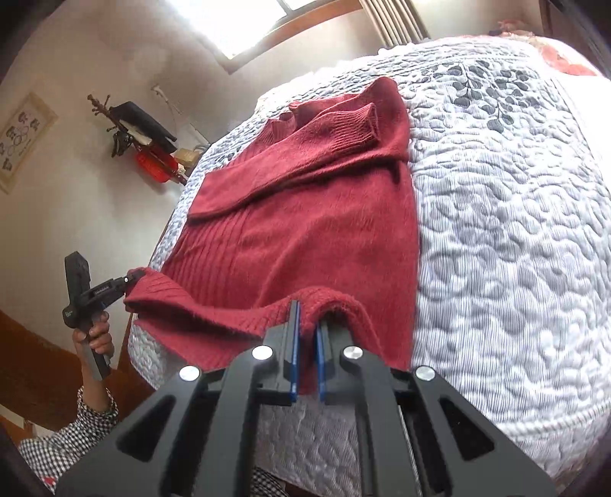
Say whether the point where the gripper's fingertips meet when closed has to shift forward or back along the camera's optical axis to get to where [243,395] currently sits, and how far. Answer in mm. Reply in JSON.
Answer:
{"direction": "back", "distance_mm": 73}

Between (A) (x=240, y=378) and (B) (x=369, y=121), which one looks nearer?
(A) (x=240, y=378)

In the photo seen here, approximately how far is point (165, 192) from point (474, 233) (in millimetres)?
2682

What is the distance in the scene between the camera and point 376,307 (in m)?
0.186

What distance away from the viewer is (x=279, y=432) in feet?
0.614

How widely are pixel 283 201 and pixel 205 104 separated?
2.531 m

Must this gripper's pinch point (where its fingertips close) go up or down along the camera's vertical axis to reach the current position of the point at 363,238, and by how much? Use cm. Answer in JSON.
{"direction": "up", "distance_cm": 4.9}

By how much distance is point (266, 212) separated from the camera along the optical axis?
13.44 inches

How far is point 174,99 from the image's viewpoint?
1896 millimetres

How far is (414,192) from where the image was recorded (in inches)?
8.82

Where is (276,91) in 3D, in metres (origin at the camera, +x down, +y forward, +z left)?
(-1.057, 1.284, 0.200)

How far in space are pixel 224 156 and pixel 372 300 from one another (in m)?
0.578

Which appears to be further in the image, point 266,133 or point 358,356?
point 266,133

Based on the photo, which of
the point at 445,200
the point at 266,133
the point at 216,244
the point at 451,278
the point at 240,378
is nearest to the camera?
the point at 240,378

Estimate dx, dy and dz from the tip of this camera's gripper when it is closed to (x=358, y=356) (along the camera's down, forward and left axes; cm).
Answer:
(0.0, -5.4, -1.7)

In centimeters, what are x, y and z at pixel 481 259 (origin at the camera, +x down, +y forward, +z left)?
(0.7, 16.5, -15.4)

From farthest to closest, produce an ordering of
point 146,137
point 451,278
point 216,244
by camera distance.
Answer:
1. point 146,137
2. point 216,244
3. point 451,278

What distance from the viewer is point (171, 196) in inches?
87.71

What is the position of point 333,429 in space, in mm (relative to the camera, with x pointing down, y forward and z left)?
(159, 164, -23)

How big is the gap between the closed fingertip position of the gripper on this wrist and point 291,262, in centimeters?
13.7

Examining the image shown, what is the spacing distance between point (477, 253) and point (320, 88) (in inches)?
17.60

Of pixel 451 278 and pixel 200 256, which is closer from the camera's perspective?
pixel 451 278

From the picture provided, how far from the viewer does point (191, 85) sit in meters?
1.779

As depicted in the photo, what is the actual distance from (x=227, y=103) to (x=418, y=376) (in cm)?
265.6

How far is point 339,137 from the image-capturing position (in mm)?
301

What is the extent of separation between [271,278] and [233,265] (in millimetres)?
85

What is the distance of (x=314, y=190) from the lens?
0.994 feet
